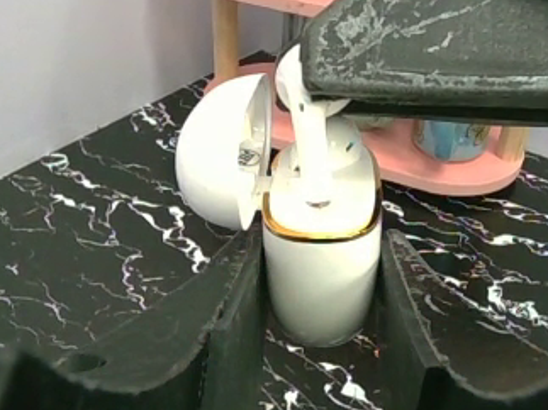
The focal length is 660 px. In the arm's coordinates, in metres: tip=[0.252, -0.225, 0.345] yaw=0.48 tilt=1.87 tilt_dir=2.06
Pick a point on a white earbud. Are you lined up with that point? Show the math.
White earbud: at (309, 112)
Going straight down, the gripper lands at: (319, 246)
Offset right in the picture ≈ -0.004 m
Offset up in the picture ≈ -0.010 m (measured in the arm's xy plane; from this camera angle, the point appears above the landing spot)
Picture right, in the arm's axes = (cos(yaw), sin(yaw)) = (cos(0.48), sin(0.48)) = (0.887, 0.462)
Picture up, in the arm's axes = (-sin(yaw), cos(yaw)) = (-0.462, 0.887)
Move = offset right × picture right + offset up × picture up = -0.004 × (0.887, 0.462) + (-0.010) × (-0.462, 0.887) = (0.001, -0.011) m
Goal = tip + move = (0.252, -0.225) + (0.001, -0.011) = (0.253, -0.236) m
Distance to move = √(0.001² + (-0.011)²) = 0.011 m
Lined up (within 0.02 m)? 0.011 < 0.02, so yes
